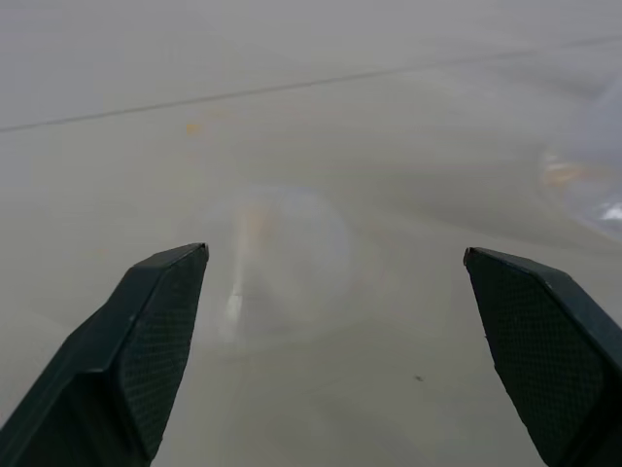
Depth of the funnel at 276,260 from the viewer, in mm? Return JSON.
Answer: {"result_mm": 166}
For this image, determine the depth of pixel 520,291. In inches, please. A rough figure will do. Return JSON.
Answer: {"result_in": 3}
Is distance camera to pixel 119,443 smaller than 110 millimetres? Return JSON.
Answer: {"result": true}
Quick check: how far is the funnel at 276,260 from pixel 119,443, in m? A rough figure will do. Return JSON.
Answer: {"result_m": 0.11}
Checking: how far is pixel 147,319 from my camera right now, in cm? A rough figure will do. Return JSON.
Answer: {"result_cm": 6}
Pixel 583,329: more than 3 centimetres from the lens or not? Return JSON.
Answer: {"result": true}
